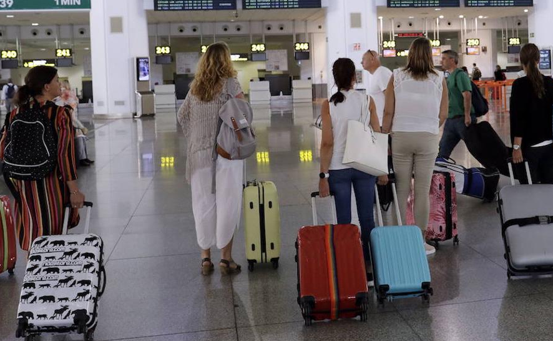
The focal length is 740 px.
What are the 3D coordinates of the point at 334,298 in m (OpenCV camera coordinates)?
(0.31, 0.68, 3.93)

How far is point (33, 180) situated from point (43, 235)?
13.2 inches

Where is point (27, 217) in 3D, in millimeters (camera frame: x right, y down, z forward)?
(-1529, 289, 4543)

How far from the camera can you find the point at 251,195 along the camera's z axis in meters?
5.30

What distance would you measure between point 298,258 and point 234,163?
1.14m

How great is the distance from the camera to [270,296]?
461 cm

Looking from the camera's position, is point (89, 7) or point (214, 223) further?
point (89, 7)

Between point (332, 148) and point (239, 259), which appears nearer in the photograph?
point (332, 148)

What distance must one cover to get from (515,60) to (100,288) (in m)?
37.4

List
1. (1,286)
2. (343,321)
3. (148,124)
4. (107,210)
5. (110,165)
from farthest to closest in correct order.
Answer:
(148,124) > (110,165) > (107,210) > (1,286) > (343,321)

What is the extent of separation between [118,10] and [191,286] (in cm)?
2119

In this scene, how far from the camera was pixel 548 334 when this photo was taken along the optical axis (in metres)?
3.73

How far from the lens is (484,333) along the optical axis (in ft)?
12.4

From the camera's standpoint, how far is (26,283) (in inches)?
155

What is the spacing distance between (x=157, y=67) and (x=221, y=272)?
32874 mm

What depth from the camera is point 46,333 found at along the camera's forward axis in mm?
3888

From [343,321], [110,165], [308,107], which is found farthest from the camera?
[308,107]

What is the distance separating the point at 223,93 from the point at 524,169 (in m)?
2.34

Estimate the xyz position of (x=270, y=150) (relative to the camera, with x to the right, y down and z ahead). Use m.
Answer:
(-0.11, -0.36, 13.57)

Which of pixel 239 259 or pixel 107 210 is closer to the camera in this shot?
pixel 239 259

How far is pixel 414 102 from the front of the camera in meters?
5.08

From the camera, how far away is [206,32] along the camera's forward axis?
3359 centimetres

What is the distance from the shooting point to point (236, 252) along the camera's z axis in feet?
19.4
